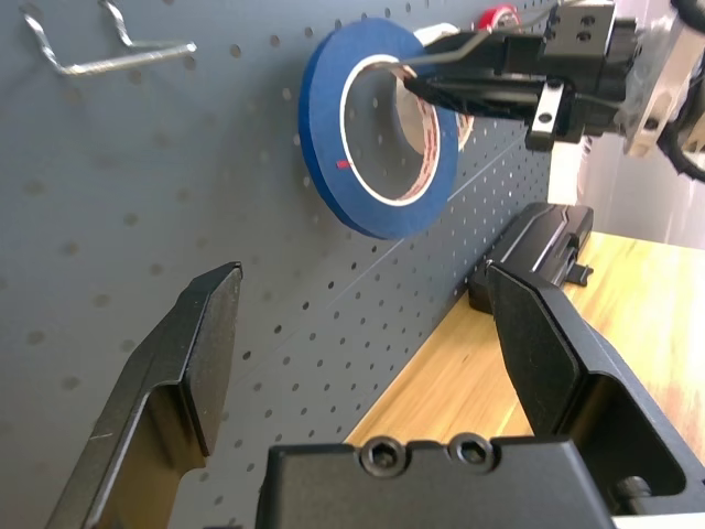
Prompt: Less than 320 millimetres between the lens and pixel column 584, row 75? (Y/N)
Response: Y

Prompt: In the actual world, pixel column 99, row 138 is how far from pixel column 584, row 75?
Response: Approximately 248 millimetres

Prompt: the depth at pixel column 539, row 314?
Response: Approximately 100 millimetres

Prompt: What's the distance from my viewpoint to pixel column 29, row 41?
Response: Approximately 150 millimetres

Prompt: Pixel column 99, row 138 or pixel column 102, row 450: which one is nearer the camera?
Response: Pixel column 102, row 450

